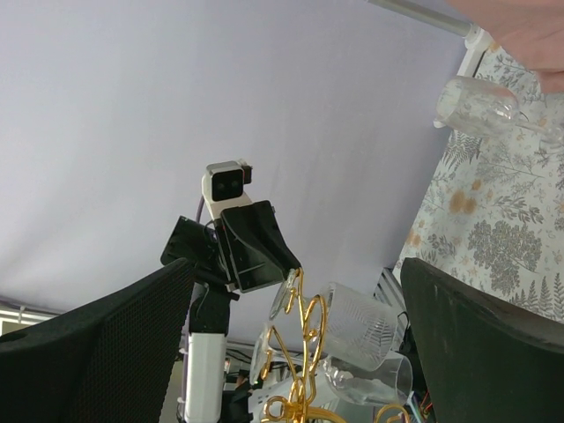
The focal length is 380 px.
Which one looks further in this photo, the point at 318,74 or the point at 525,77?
the point at 318,74

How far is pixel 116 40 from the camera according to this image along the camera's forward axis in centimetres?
72.2

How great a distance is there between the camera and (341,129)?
79.8cm

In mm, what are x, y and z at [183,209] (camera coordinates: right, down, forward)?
(-215, -5, 849)

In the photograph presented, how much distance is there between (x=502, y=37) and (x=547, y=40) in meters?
0.083

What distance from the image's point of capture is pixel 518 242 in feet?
1.736

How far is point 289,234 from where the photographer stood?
87.7 centimetres

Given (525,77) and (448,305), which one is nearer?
(448,305)

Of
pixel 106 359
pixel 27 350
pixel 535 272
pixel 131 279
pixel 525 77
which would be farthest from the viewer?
pixel 131 279

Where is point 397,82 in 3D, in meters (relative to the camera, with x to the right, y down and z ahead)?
(0.238, -0.264, 0.769)

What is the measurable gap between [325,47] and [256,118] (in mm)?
193

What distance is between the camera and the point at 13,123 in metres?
0.772

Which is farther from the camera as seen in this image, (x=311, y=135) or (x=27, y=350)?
(x=311, y=135)

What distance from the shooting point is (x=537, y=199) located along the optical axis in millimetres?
516

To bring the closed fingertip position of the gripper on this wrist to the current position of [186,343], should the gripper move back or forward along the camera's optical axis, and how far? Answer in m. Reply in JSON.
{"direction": "forward", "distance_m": 0.419}

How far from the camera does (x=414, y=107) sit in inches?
31.05

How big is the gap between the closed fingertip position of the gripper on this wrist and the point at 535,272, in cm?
48.1

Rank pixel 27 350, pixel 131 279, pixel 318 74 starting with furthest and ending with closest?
pixel 131 279, pixel 318 74, pixel 27 350

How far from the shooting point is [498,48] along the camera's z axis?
26.75 inches

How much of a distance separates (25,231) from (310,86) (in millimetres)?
689

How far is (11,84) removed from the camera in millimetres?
744

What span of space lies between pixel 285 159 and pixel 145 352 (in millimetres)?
728

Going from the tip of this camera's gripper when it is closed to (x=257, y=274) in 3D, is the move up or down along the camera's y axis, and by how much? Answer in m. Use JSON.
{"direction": "down", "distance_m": 0.051}

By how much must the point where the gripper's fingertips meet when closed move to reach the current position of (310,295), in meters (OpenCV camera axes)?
(0.066, 0.188, 0.788)

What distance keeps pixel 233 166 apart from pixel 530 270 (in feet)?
1.382

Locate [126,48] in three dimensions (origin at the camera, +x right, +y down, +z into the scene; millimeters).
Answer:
(-290, -306, 727)

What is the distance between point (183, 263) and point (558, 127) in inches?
22.50
